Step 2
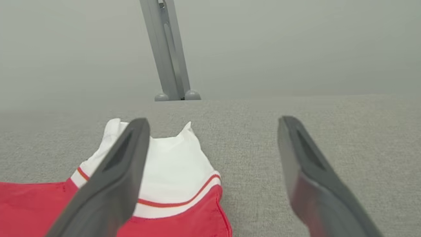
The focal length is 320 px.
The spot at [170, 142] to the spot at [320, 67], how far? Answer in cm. 46.0 centimeters
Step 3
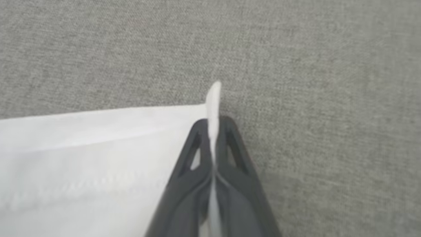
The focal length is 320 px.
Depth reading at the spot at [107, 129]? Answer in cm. 11.7 centimeters
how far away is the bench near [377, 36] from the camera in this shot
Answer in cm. 12.1 centimeters
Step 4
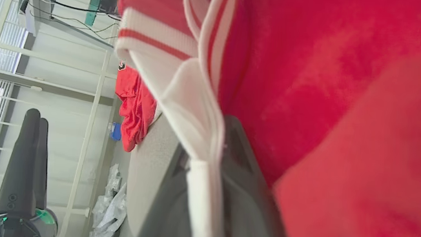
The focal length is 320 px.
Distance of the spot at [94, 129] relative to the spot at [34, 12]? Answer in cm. 114.1 centimeters
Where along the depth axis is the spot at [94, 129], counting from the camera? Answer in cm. 236.8 centimeters
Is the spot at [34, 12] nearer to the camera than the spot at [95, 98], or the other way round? the spot at [34, 12]
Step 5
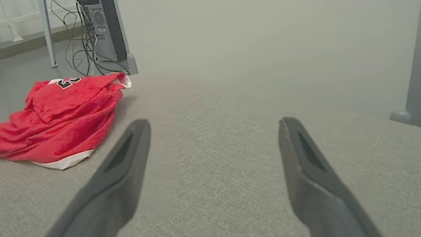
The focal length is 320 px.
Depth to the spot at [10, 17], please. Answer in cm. 200.5 centimeters
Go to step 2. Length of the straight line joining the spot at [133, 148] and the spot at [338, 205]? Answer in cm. 5.5 centimeters
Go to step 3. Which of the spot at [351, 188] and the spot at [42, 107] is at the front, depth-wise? the spot at [351, 188]
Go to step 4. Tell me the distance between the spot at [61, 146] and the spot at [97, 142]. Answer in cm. 24.0 centimeters
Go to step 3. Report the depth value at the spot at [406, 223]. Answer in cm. 9.5 centimeters
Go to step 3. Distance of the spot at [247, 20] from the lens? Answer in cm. 13.3 centimeters
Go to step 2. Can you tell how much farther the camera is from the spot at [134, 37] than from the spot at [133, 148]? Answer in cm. 63.0 centimeters
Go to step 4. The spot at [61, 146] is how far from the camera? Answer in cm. 229.7 centimeters
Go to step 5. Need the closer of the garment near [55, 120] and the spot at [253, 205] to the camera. the spot at [253, 205]
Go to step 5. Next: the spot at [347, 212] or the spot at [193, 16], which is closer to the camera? the spot at [347, 212]
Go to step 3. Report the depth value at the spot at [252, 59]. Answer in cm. 12.4 centimeters
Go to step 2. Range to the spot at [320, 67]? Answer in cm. 68.1 centimeters
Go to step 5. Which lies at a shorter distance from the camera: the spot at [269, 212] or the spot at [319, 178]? the spot at [319, 178]
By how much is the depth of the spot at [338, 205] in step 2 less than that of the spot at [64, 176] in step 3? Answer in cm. 3.8 centimeters
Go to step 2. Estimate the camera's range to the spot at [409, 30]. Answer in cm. 60.1 centimeters
